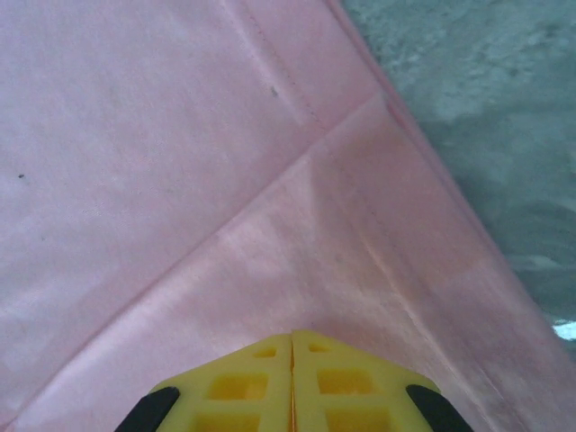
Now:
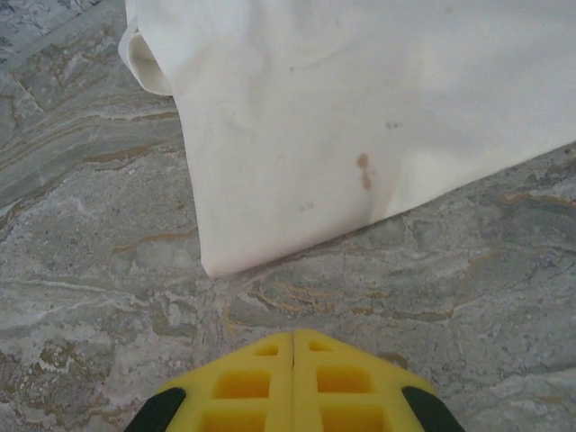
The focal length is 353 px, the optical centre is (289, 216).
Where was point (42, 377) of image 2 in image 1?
out of view
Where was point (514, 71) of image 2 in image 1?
out of view
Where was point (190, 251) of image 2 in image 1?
out of view
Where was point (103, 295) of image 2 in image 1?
out of view
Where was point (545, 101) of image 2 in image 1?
out of view
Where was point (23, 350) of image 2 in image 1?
out of view
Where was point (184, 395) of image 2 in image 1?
on the gripper
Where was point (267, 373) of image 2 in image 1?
on the gripper
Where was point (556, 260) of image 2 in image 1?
out of view
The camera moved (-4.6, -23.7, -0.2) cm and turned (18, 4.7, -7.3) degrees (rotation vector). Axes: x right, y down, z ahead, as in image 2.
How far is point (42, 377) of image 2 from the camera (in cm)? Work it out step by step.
Match in image 1: out of view, so can't triangulate
Depth ≈ 19.0 cm
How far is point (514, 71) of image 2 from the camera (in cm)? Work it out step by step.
Match in image 1: out of view, so can't triangulate
Depth ≈ 13.3 cm
